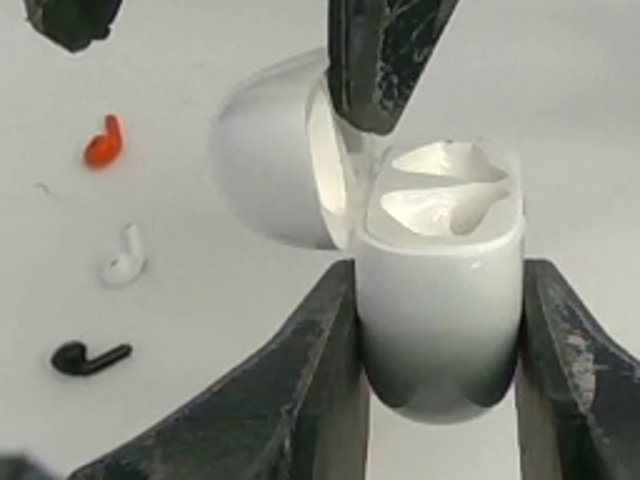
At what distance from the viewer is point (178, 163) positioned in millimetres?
498

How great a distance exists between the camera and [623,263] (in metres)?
0.446

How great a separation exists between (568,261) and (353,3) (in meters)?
0.349

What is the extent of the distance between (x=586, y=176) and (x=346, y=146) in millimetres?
372

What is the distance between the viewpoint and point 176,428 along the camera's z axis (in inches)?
3.57

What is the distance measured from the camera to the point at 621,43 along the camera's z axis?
0.525 meters

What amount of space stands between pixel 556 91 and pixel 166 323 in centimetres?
23.2

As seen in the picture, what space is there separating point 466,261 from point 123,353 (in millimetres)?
346

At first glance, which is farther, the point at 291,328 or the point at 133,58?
the point at 133,58

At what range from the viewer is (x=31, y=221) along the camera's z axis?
48.4 cm

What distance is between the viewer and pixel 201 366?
0.434 meters

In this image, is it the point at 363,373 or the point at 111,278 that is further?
the point at 111,278

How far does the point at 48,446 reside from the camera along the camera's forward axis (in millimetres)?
419

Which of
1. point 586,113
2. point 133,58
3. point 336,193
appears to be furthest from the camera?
point 133,58

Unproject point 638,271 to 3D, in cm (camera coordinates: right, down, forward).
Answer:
(14.8, 1.5, 44.2)

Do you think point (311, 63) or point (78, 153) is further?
point (78, 153)

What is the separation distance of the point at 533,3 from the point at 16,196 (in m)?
0.296

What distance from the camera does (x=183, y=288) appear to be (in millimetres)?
456

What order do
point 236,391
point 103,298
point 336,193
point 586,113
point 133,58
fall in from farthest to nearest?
point 133,58 → point 586,113 → point 103,298 → point 336,193 → point 236,391

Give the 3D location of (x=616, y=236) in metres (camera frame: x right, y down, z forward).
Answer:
(0.141, -0.001, 0.454)

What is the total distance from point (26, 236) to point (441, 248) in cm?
40.1

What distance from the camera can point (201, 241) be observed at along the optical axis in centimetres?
47.0

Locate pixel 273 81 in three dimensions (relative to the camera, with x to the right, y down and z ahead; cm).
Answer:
(-0.6, -2.0, 12.4)
